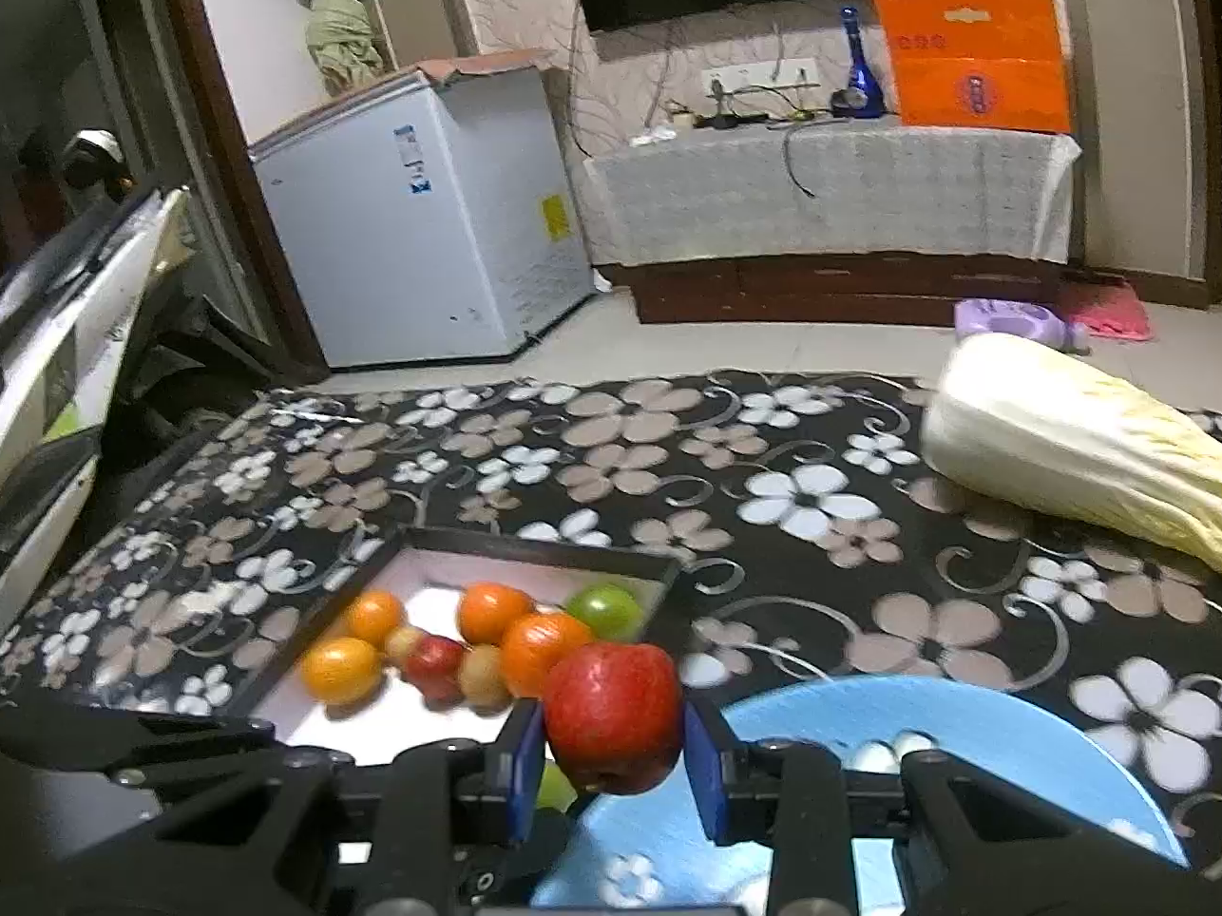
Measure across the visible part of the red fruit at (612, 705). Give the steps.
True span ≈ 3.1 cm
Endpoints: (612, 643), (612, 792)
Apparent span = 792 − 643 = 149 px
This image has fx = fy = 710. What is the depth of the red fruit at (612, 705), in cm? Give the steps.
Distance = focal length × true span ÷ apparent span = 710 × 3.1 ÷ 149 = 14.8 cm
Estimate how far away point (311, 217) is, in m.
1.90
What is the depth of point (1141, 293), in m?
1.49
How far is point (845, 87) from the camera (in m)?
1.59
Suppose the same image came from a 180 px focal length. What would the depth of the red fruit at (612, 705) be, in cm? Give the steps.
Distance = focal length × true span ÷ apparent span = 180 × 3.1 ÷ 149 = 3.7 cm
